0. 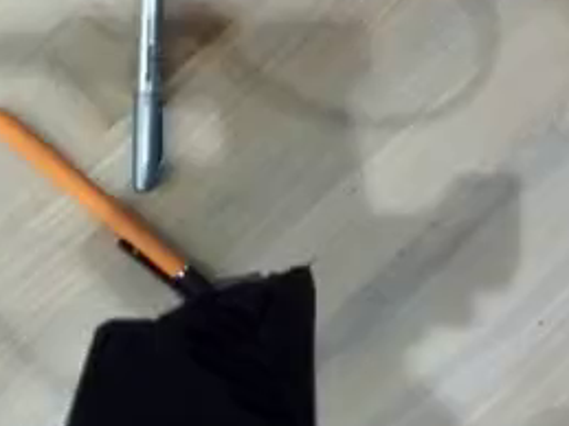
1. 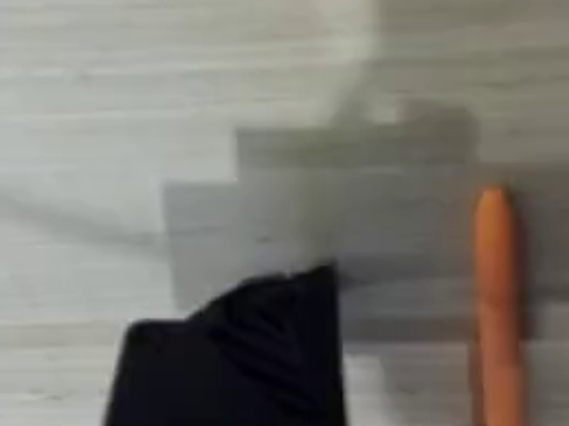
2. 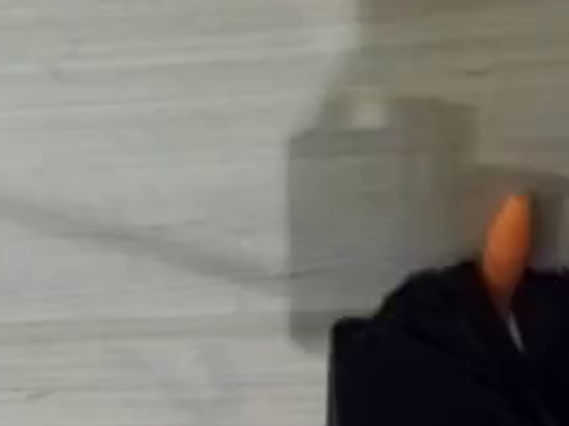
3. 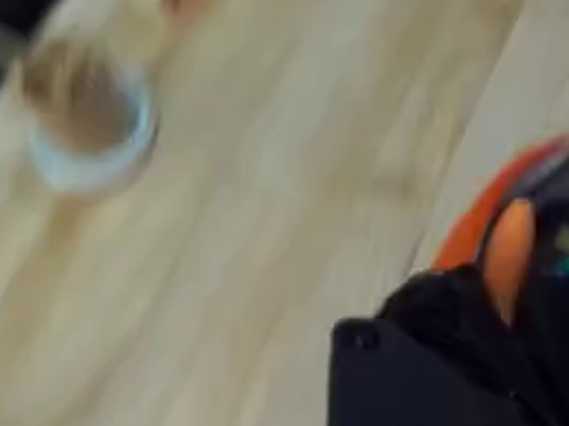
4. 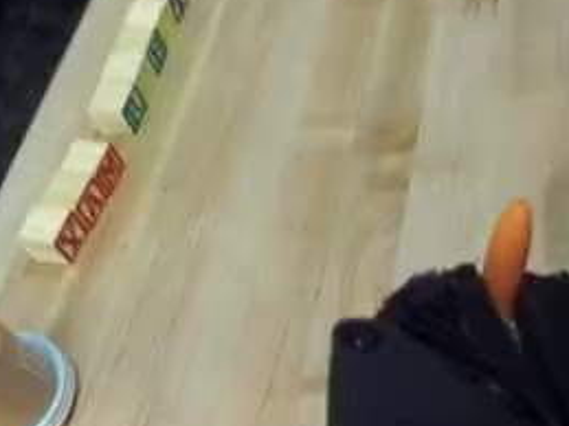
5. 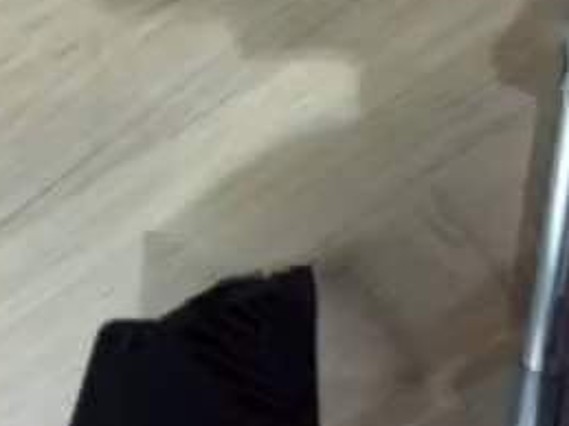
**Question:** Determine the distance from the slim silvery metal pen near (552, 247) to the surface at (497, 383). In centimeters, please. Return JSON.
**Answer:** {"answer_cm": 4.2}

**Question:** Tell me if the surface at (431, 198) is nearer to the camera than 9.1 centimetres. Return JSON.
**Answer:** {"answer": false}

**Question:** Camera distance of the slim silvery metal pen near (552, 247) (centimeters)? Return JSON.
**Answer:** {"answer_cm": 20.6}

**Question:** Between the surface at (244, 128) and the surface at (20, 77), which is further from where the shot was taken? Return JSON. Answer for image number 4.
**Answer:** {"answer": "surface at (20, 77)"}

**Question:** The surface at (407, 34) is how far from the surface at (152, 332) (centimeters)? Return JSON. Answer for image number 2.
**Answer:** {"answer_cm": 10.4}

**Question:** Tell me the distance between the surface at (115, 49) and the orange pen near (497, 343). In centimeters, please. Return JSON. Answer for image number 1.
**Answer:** {"answer_cm": 11.9}

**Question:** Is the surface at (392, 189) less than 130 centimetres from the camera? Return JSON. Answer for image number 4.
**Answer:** {"answer": true}

